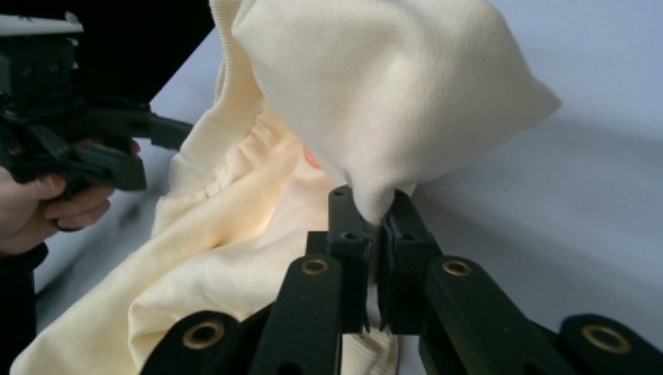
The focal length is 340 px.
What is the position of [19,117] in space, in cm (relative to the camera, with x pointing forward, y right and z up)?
(22.5, -20.8, 4.6)

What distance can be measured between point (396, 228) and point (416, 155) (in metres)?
0.018

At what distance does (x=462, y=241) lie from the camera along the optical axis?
15.2 centimetres

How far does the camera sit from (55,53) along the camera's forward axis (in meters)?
0.250

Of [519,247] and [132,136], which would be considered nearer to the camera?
[519,247]

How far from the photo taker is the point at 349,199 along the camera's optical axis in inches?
3.82

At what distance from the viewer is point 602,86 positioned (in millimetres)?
152

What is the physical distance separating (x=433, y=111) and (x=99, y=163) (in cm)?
21.2

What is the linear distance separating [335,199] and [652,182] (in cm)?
12.0

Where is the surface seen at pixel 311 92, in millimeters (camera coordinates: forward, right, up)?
(90, -5, 25)

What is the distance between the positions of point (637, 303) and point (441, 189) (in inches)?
3.27

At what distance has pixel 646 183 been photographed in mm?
125

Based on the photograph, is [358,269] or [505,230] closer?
[358,269]

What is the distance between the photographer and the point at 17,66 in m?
0.229

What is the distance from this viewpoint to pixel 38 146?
0.219m

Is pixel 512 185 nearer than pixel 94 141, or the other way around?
pixel 512 185

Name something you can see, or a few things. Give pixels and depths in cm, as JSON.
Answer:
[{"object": "cloth", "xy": [391, 86], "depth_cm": 7.6}]

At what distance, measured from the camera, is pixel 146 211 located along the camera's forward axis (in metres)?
0.324
